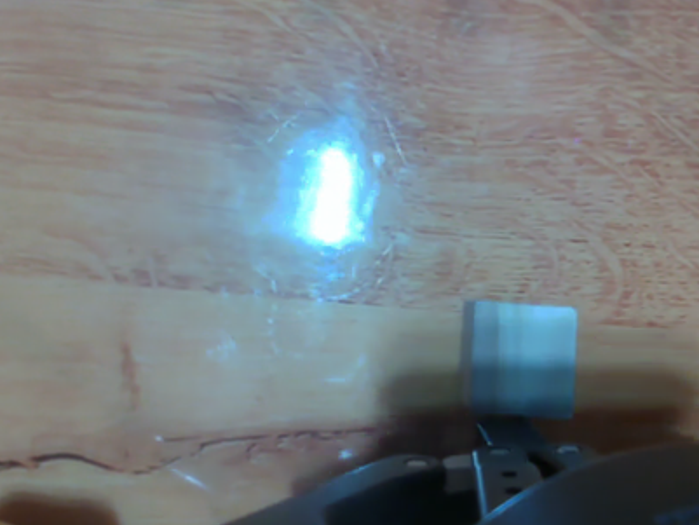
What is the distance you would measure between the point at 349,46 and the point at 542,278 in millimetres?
93

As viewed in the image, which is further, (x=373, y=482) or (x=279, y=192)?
(x=279, y=192)

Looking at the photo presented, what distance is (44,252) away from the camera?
24.3 centimetres

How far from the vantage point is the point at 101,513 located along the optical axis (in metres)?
0.240

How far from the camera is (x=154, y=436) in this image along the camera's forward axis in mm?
240

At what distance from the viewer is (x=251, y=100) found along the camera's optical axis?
0.243 meters

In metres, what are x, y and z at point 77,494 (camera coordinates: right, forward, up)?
(-0.081, 0.240, -0.069)

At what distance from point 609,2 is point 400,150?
79 millimetres

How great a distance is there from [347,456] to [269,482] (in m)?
0.025

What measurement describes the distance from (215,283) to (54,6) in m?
0.099

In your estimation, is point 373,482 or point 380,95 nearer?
point 373,482

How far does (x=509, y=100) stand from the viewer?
24.2 cm

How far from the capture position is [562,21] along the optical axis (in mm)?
242

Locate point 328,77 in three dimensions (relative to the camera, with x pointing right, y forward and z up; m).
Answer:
(-0.006, 0.243, 0.057)

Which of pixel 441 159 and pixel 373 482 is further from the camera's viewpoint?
pixel 441 159

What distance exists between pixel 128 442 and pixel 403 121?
0.128 meters

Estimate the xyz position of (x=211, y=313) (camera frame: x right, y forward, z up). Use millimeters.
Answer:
(-42, 241, -15)

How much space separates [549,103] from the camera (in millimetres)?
242

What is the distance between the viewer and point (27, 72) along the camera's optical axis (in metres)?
0.245

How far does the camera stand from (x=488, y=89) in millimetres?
242

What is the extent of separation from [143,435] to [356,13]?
0.473ft
